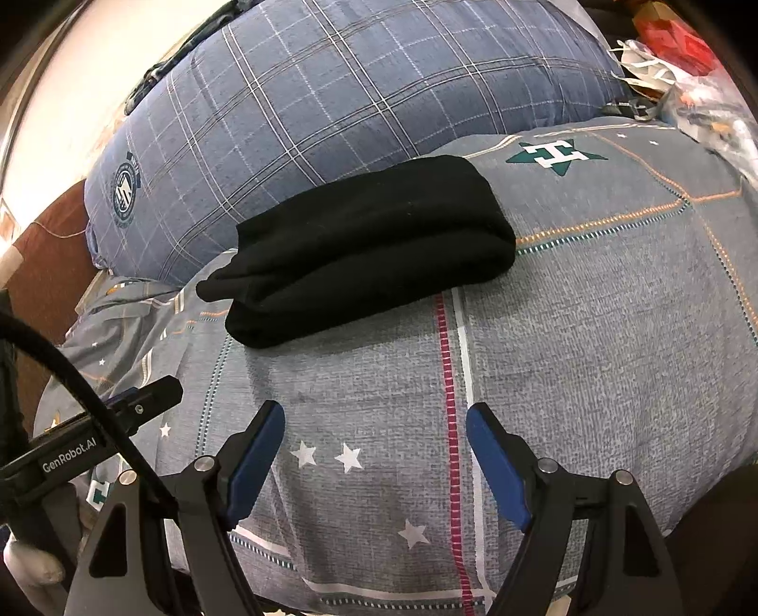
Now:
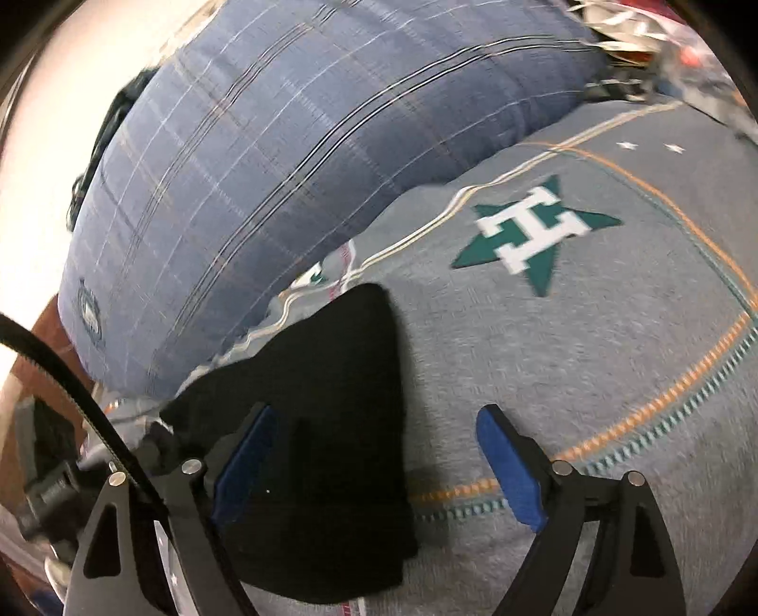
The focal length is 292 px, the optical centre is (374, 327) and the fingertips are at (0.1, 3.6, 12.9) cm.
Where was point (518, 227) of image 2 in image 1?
[547, 152]
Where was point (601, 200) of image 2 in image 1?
[598, 151]
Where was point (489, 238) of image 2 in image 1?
[530, 153]
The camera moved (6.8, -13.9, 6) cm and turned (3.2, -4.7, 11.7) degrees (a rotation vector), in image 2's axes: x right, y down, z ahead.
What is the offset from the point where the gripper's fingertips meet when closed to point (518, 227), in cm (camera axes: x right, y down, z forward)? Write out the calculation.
Match in image 1: (547, 152)
Lens distortion: too large to triangulate
Depth by eye ≈ 15.5 cm
Right of the camera ≈ 8.8 cm
Down from the camera ≈ -6.1 cm
Offset = (right, down, depth) - fingertips = (8.8, -6.1, 15.5) - (0.1, 3.6, 12.9) = (8.7, -9.7, 2.6) cm
Between the fingers? no
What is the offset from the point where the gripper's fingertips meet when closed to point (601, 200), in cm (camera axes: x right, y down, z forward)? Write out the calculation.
Match in image 1: (598, 151)
Lens distortion: too large to triangulate
Depth by eye ≈ 12.4 cm
Right of the camera ≈ 13.7 cm
Down from the camera ≈ -7.6 cm
Offset = (right, down, depth) - fingertips = (13.7, -7.6, 12.4) - (0.1, 3.6, 12.9) = (13.6, -11.2, -0.5) cm
Between the fingers? no
